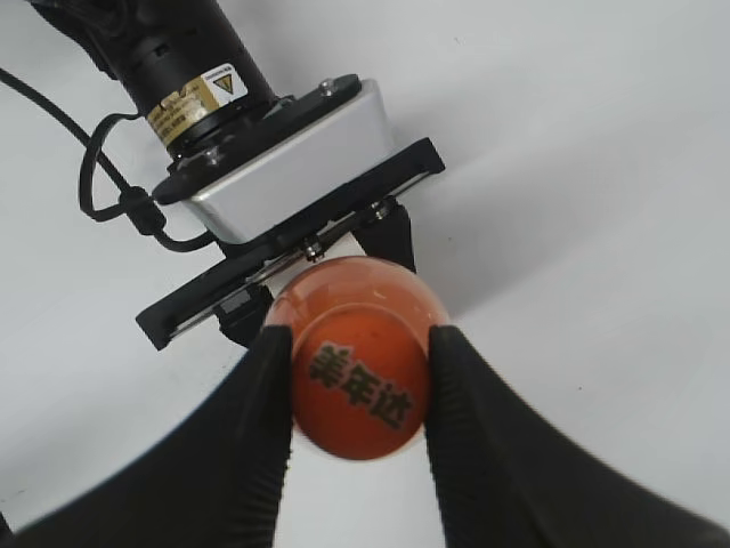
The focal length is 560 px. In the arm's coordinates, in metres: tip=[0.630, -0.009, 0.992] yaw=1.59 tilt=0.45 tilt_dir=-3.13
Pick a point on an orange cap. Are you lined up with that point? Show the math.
Orange cap: at (359, 385)
Going straight down, the gripper lands at: (361, 372)
Offset right in the image ≈ -0.001 m
Offset up in the image ≈ 0.000 m
Image right, in the arm's axes = (cos(yaw), sin(yaw)) = (cos(1.59), sin(1.59)) = (-0.019, 1.000)
Image up, in the arm's axes = (-sin(yaw), cos(yaw)) = (-1.000, -0.019)
Move = offset right · image right + offset up · image up = -0.001 · (-0.019, 1.000) + 0.000 · (-1.000, -0.019) = (0.000, -0.001) m
Target = tip + move = (0.630, -0.009) + (0.000, -0.001) = (0.630, -0.010) m
Distance to move = √(0.000² + (-0.001)²) = 0.001 m
Lined up (within 0.02 m)? 0.001 < 0.02, so yes
